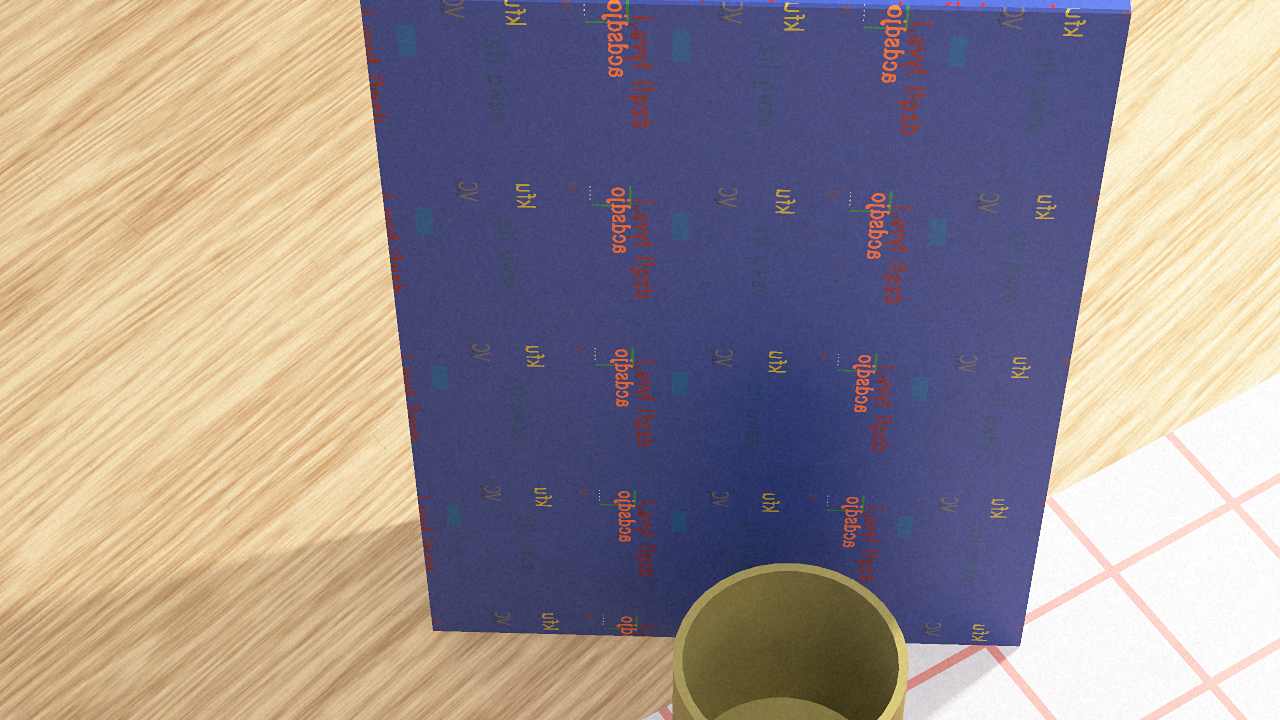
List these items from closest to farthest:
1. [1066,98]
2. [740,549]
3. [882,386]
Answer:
[1066,98], [882,386], [740,549]

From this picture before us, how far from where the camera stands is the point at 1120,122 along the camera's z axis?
3.753ft

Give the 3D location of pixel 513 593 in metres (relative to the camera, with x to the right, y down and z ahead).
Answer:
(-0.042, 0.078, 0.976)

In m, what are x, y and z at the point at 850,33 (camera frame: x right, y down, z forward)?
(0.055, -0.085, 0.762)

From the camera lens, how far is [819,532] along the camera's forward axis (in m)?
0.942

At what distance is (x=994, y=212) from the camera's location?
2.677ft

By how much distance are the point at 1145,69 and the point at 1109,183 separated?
0.064 m

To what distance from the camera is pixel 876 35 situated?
2.502 feet

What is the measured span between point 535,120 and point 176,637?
29.2 centimetres

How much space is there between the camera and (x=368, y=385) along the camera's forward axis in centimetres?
106.6

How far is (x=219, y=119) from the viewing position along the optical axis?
3.768 ft

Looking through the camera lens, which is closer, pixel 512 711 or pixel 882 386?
pixel 882 386

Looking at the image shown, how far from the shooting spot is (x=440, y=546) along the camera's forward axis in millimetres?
956

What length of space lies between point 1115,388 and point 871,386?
0.688ft

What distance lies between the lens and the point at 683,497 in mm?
929

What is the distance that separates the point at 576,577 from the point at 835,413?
4.88 inches

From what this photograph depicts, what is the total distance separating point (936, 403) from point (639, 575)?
133 millimetres

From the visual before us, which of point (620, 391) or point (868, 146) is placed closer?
point (868, 146)

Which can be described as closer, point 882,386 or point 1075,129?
point 1075,129

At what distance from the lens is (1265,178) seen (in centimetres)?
112.5

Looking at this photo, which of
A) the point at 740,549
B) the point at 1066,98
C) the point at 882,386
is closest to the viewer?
the point at 1066,98

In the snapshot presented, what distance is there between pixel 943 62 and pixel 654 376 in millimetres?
158

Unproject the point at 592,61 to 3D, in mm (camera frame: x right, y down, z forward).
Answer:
(-13, -79, 774)
